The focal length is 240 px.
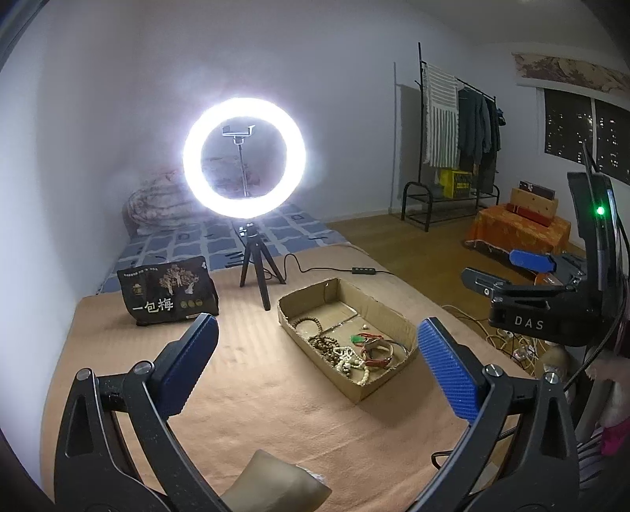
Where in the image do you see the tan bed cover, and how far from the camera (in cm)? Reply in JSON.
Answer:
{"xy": [256, 374], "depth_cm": 37.7}

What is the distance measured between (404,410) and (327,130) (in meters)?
1.885

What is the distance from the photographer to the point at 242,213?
51.1 centimetres

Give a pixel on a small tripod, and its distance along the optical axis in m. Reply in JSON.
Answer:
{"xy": [255, 251], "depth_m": 0.550}

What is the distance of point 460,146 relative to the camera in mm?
1875

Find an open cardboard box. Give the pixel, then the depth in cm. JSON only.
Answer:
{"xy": [386, 315], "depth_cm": 45.3}

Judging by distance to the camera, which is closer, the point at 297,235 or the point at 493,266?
the point at 297,235

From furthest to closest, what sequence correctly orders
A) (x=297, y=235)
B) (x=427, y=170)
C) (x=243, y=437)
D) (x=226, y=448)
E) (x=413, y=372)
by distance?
(x=427, y=170)
(x=297, y=235)
(x=413, y=372)
(x=243, y=437)
(x=226, y=448)

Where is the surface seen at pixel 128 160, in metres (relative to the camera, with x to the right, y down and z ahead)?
(-1.091, -0.511, 1.027)

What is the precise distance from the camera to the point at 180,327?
47.5 centimetres

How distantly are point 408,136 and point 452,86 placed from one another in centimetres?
71.8

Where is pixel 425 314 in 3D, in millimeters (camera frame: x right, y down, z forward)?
(257, 154, 514)

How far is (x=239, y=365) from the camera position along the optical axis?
0.394 metres

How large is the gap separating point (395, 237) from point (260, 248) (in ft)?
4.721

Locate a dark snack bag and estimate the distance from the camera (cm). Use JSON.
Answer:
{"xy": [167, 292], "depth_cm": 47.1}

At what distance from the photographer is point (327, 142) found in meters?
1.805

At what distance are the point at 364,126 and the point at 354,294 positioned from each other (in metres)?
1.803

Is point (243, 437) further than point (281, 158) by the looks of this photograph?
No

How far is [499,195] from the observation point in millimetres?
2299

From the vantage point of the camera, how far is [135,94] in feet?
3.334

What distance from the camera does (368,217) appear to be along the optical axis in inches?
86.79
